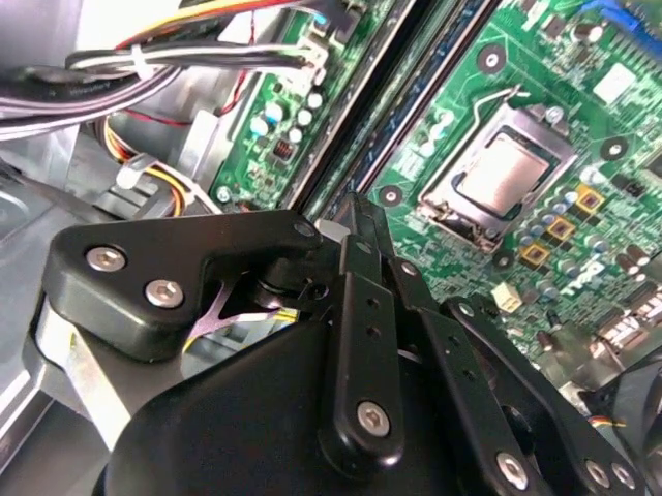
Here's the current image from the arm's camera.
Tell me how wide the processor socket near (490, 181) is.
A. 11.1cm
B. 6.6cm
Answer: B
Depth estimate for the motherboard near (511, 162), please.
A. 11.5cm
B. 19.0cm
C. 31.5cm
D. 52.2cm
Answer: B
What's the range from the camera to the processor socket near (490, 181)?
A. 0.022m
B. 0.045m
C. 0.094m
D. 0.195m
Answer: D
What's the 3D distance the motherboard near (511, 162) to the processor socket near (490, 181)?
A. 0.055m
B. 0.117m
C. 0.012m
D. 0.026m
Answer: C
